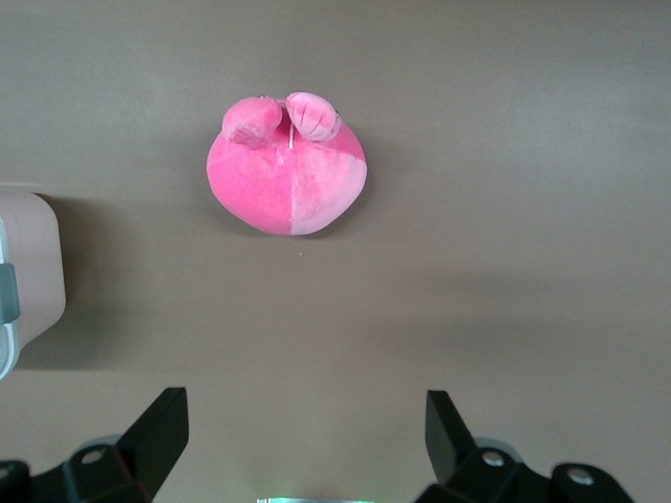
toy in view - yes
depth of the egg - can't see any egg
